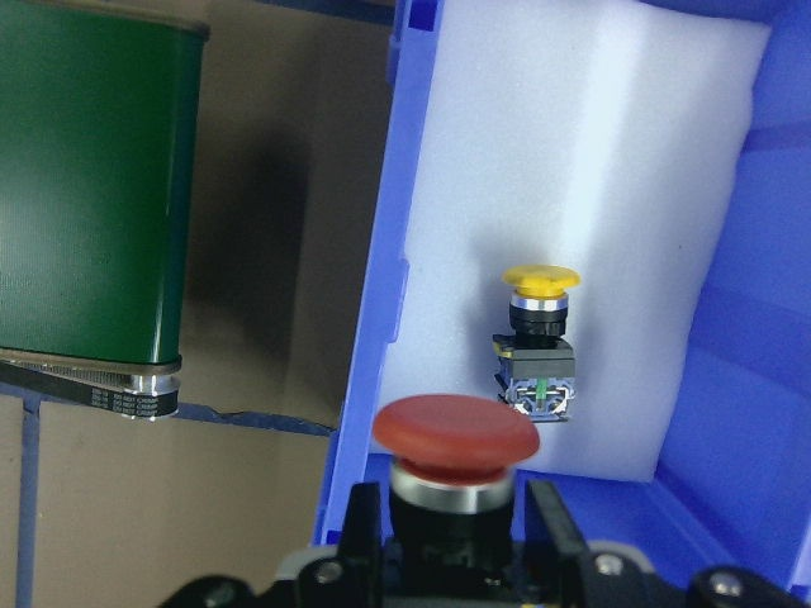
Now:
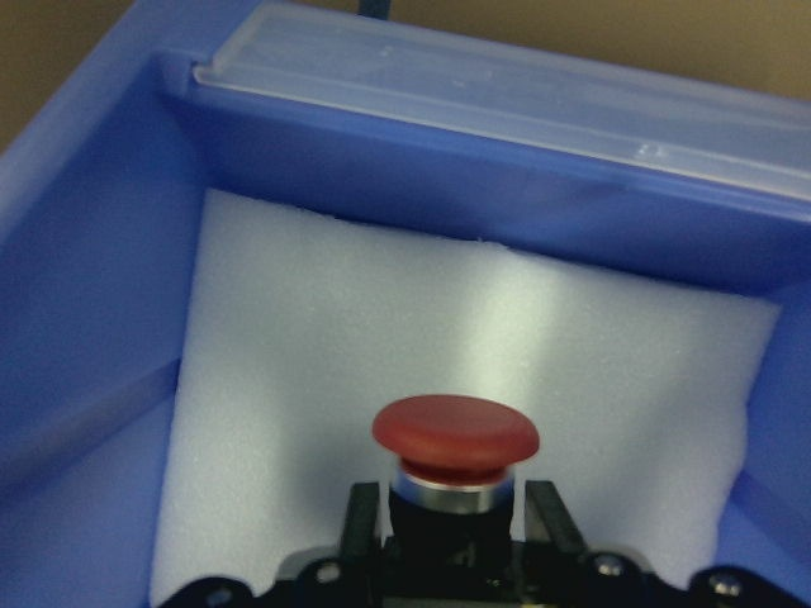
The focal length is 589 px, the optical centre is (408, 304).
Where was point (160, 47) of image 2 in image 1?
out of view
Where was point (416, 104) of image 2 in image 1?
out of view
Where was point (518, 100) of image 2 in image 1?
out of view
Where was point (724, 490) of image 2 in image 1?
[738, 145]
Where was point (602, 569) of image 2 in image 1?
on the gripper
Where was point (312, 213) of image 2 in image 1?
out of view
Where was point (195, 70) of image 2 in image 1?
out of view
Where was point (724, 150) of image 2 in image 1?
out of view
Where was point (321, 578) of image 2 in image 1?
on the gripper
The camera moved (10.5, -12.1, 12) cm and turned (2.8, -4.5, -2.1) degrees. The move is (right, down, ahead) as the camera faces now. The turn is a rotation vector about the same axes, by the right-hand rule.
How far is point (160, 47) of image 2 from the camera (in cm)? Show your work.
Same point in image 1: out of view, so can't triangulate
Depth: about 13.2 cm
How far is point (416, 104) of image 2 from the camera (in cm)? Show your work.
Same point in image 1: out of view, so can't triangulate
Depth: about 13.5 cm
